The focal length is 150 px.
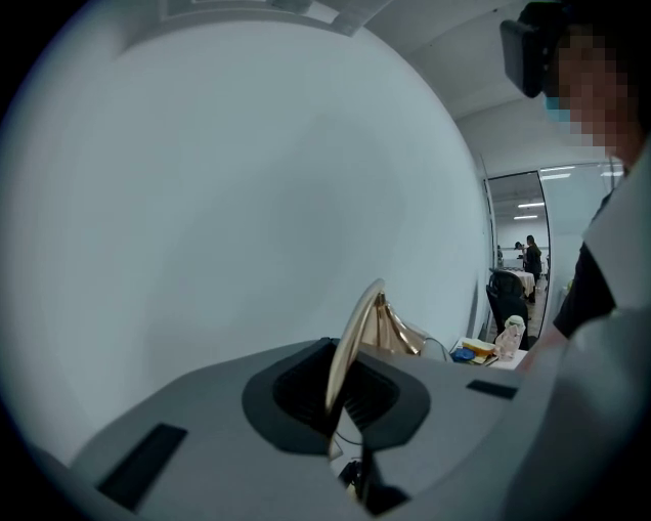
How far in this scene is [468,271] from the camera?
0.560 m

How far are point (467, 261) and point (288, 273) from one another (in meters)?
0.765

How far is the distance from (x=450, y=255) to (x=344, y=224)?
45.5 centimetres

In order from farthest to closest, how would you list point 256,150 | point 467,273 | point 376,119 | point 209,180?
point 467,273, point 376,119, point 256,150, point 209,180

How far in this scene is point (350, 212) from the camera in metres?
0.220

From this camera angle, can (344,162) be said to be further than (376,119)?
No

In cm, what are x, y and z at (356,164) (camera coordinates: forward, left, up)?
(22.7, -5.1, 15.8)

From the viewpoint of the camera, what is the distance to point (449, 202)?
42.8cm

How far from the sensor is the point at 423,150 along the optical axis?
1.149 ft

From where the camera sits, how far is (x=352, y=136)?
223 millimetres

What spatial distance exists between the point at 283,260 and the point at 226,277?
6.3 centimetres

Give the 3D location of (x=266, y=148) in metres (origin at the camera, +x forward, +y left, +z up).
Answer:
(0.156, 0.071, 0.135)

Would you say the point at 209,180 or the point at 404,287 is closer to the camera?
the point at 209,180

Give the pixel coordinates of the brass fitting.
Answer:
(397, 332)

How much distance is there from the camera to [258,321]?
157mm

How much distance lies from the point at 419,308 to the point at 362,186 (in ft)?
0.991

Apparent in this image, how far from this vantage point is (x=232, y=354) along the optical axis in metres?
0.140

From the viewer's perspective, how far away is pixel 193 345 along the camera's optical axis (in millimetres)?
119
